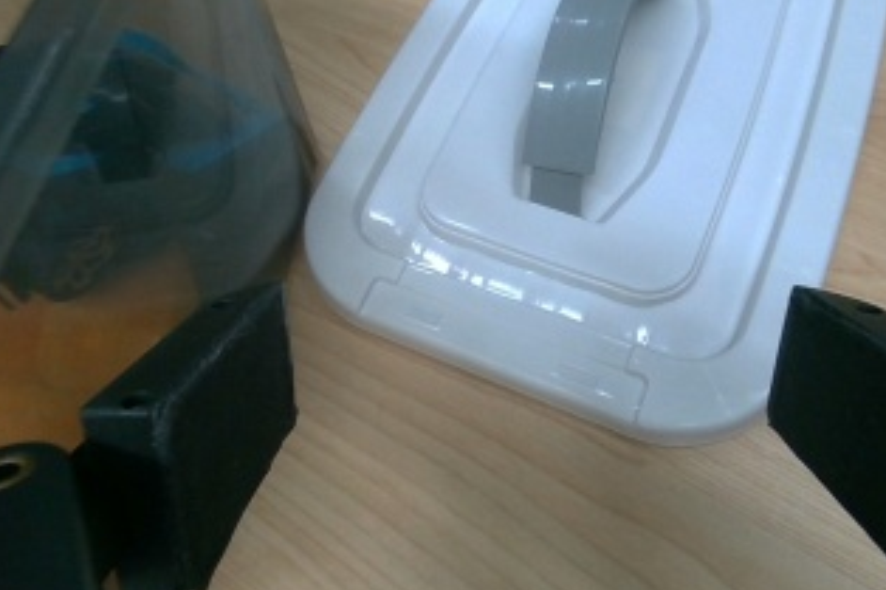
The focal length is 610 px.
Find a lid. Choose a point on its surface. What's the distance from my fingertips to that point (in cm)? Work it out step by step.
Where the fingertips would meet: pixel (518, 337), depth ≈ 11.2 cm
Lid: pixel (577, 210), depth ≈ 20.5 cm
Ahead = object depth - fingertip depth = 20.5 - 11.2 = 9.3 cm
Right of the fingertips ≈ 2.7 cm
Down from the fingertips ≈ -3.6 cm
Total distance = sqrt(ahead^2 + right^2 + down^2) = sqrt(9.3^2 + 2.7^2 + (-3.6)^2) = 10.3 cm
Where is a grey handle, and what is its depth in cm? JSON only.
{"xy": [582, 83], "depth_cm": 19.1}
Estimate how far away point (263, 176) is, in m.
0.19
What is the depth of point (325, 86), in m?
0.26
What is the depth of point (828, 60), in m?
0.22
